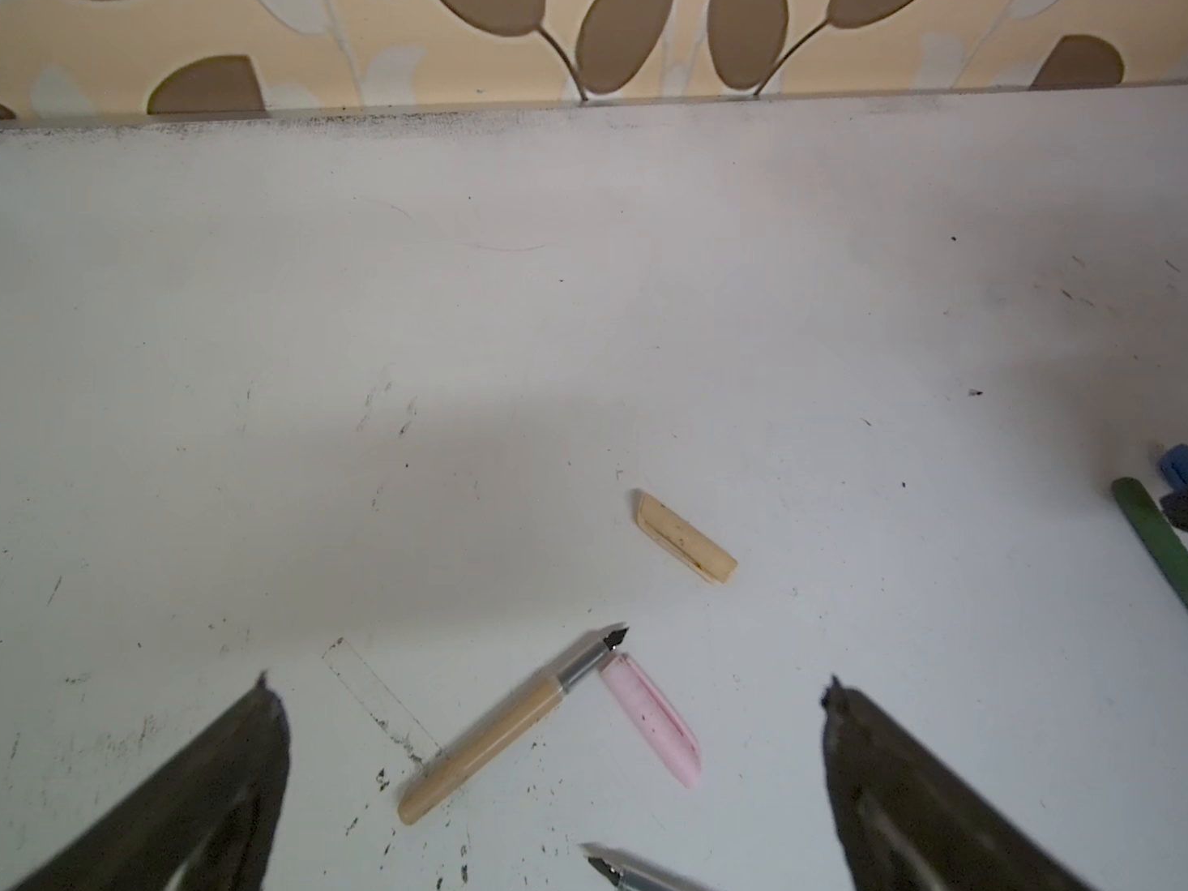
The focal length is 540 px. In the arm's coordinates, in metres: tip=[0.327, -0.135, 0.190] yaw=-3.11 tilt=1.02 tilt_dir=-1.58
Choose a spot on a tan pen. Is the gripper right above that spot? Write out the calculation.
Tan pen: pixel (480, 748)
Going straight down, the gripper lands at: (526, 752)
Offset right in the image ≈ -0.021 m
Offset up in the image ≈ 0.002 m
Image right, in the arm's axes = (cos(yaw), sin(yaw)) = (cos(-3.11), sin(-3.11)) = (-1.000, -0.032)
Image up, in the arm's axes = (-sin(yaw), cos(yaw)) = (0.032, -1.000)
Move = offset right × image right + offset up × image up = -0.021 × (-1.000, -0.032) + 0.002 × (0.032, -1.000) = (0.021, -0.001) m
New position = tip + move = (0.327, -0.135) + (0.021, -0.001) = (0.348, -0.136) m
Distance to move = √(0.021² + (-0.001)²) = 0.021 m
Lined up (within 0.02 m)? 0.021 ≥ 0.02, so no
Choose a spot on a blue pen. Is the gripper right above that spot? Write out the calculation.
Blue pen: pixel (1182, 468)
Going straight down, the gripper lands at: (526, 752)
Offset right in the image ≈ 0.379 m
Offset up in the image ≈ 0.132 m
Image right, in the arm's axes = (cos(yaw), sin(yaw)) = (cos(-3.11), sin(-3.11)) = (-1.000, -0.032)
Image up, in the arm's axes = (-sin(yaw), cos(yaw)) = (0.032, -1.000)
Move = offset right × image right + offset up × image up = 0.379 × (-1.000, -0.032) + 0.132 × (0.032, -1.000) = (-0.375, -0.144) m
New position = tip + move = (0.327, -0.135) + (-0.375, -0.144) = (-0.048, -0.279) m
Distance to move = √((-0.375)² + (-0.144)²) = 0.402 m
Lined up (within 0.02 m)? 0.402 ≥ 0.02, so no
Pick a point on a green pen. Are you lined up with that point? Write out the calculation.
Green pen: pixel (1177, 566)
Going straight down, the gripper lands at: (526, 752)
Offset right in the image ≈ 0.346 m
Offset up in the image ≈ 0.078 m
Image right, in the arm's axes = (cos(yaw), sin(yaw)) = (cos(-3.11), sin(-3.11)) = (-1.000, -0.032)
Image up, in the arm's axes = (-sin(yaw), cos(yaw)) = (0.032, -1.000)
Move = offset right × image right + offset up × image up = 0.346 × (-1.000, -0.032) + 0.078 × (0.032, -1.000) = (-0.344, -0.089) m
New position = tip + move = (0.327, -0.135) + (-0.344, -0.089) = (-0.017, -0.224) m
Distance to move = √((-0.344)² + (-0.089)²) = 0.355 m
Lined up (within 0.02 m)? 0.355 ≥ 0.02, so no
